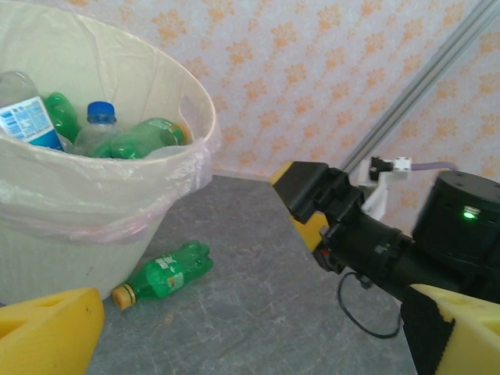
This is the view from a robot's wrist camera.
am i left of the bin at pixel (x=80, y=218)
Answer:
No.
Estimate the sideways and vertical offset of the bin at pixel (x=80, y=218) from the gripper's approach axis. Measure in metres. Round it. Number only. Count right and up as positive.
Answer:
[-0.14, -0.06]
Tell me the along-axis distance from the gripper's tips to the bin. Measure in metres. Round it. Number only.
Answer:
0.15
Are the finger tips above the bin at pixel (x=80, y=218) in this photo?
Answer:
No.
